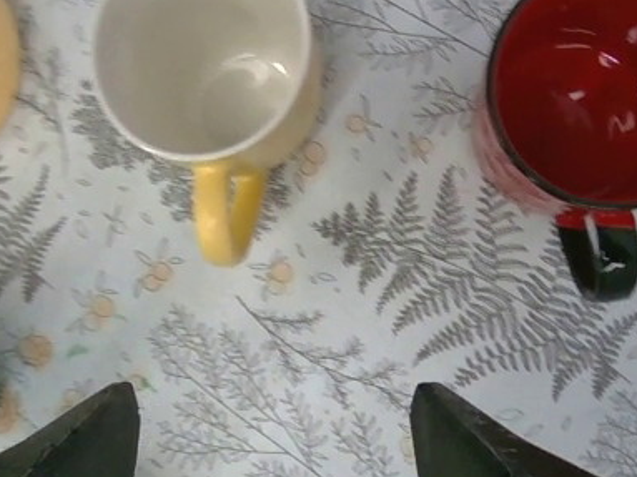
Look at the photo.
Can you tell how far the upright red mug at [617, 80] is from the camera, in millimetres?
That's 331 millimetres.
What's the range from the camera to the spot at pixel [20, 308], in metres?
Roughly 0.367 metres from the viewpoint.
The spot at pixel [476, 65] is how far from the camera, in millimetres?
I'd estimate 349 millimetres.
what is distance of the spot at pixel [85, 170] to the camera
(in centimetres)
The camera is 36.6 centimetres from the spot at pixel [85, 170].
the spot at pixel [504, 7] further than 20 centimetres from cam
Yes.
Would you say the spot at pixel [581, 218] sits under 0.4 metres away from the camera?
Yes.
